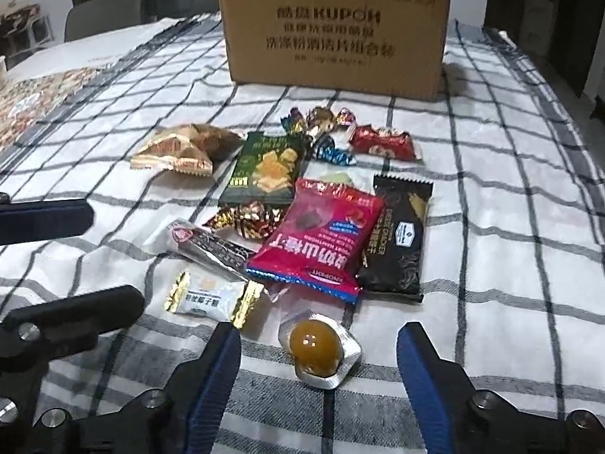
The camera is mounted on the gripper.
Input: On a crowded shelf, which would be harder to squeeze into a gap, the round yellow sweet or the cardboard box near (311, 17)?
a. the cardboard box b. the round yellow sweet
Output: a
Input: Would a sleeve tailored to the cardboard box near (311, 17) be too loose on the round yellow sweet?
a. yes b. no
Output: a
